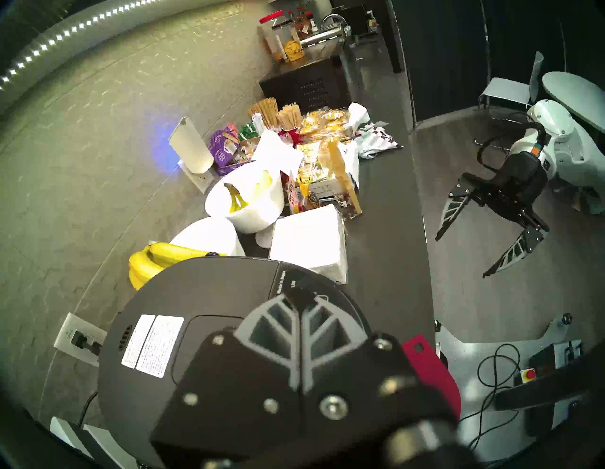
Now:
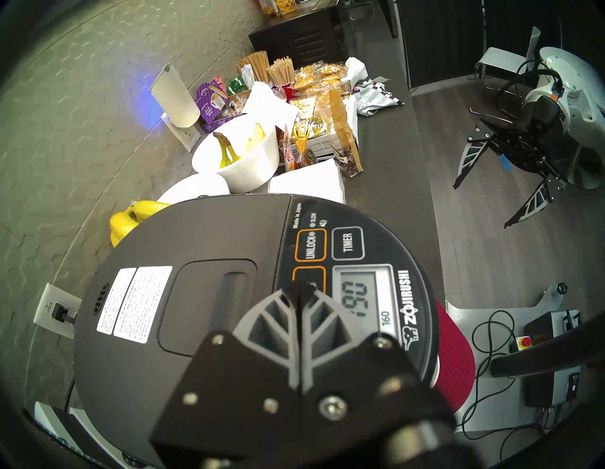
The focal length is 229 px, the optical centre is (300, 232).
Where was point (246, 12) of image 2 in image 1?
[258, 59]
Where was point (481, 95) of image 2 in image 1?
[486, 126]
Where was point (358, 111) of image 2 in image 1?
[360, 154]
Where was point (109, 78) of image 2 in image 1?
[130, 127]
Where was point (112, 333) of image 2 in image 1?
[134, 367]
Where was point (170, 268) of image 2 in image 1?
[182, 319]
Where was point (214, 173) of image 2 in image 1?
[224, 218]
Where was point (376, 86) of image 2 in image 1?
[377, 131]
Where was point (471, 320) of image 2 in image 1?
[477, 354]
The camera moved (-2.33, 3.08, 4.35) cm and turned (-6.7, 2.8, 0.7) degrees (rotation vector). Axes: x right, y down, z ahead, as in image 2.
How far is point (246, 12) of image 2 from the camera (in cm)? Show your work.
In image 1: (258, 59)
Lens distortion: too large to triangulate
Depth: about 84.2 cm
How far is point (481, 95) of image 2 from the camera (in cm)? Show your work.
In image 1: (486, 126)
Lens distortion: too large to triangulate
Depth: about 182.2 cm
